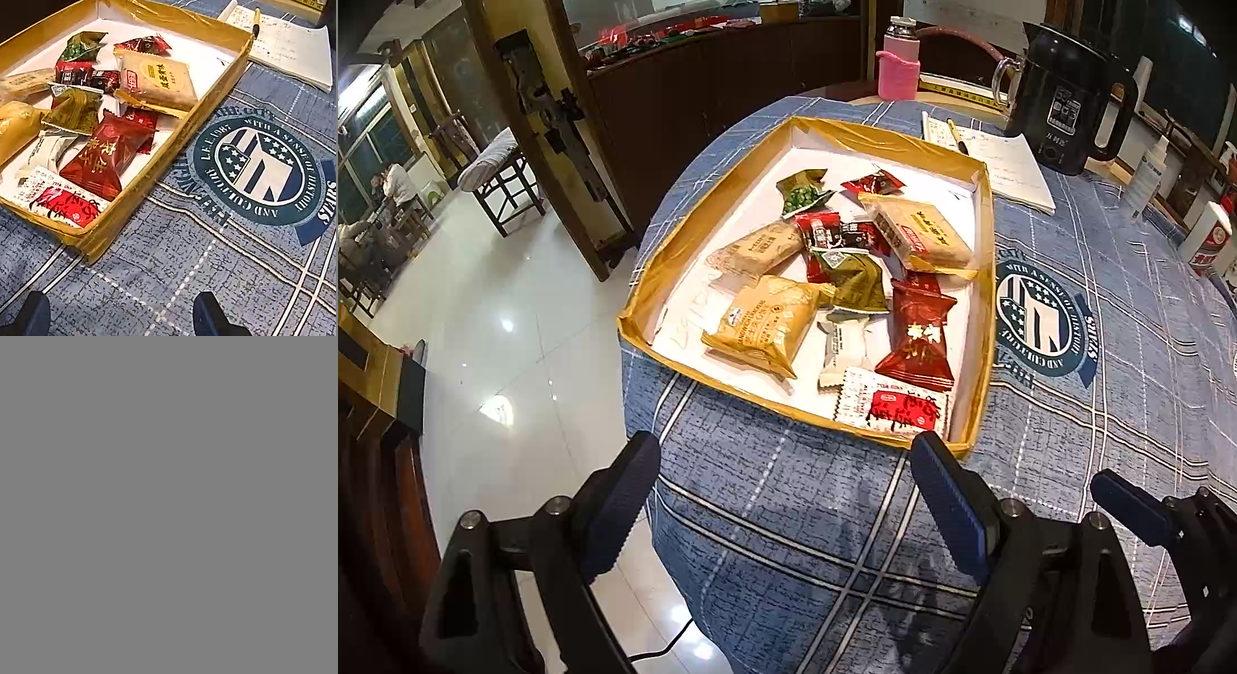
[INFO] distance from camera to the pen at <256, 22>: 0.443 metres
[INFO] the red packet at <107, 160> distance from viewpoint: 0.212 metres
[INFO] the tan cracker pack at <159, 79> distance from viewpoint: 0.273 metres
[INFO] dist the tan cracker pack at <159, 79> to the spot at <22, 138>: 0.129 metres
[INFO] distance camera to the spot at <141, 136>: 0.238 metres
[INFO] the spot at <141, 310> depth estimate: 0.177 metres
